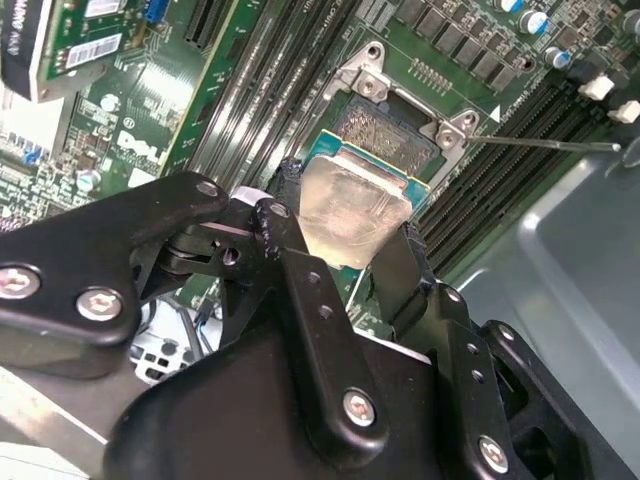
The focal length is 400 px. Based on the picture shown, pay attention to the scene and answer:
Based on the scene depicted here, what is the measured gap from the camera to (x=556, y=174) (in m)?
0.204

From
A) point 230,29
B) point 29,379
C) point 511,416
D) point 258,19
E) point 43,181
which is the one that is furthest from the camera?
point 43,181

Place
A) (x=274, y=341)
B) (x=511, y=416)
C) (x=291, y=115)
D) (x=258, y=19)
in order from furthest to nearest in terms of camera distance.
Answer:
(x=291, y=115) > (x=258, y=19) > (x=511, y=416) > (x=274, y=341)

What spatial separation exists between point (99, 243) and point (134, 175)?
15.2cm

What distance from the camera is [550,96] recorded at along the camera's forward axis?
0.181 metres

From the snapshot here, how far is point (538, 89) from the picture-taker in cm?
18.0

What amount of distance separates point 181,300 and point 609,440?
227 mm

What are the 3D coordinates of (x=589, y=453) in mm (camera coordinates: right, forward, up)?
(56, 82, -45)

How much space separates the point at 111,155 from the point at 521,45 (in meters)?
0.200

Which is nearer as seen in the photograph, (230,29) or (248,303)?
(248,303)

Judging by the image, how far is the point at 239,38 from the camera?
0.510ft

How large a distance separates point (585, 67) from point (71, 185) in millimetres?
249

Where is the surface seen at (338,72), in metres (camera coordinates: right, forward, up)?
(0.009, 0.172, 0.072)

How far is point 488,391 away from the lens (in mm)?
82

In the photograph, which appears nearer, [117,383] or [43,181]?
[117,383]

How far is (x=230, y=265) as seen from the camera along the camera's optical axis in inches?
4.21

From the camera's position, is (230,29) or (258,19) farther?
(258,19)

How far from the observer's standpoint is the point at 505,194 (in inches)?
8.21

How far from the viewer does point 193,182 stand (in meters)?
0.104

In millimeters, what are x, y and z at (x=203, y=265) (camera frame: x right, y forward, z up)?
(-30, 102, -7)

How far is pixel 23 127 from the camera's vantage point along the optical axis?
18.3 cm

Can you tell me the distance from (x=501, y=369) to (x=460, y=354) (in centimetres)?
2.4

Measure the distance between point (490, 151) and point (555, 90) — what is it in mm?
37
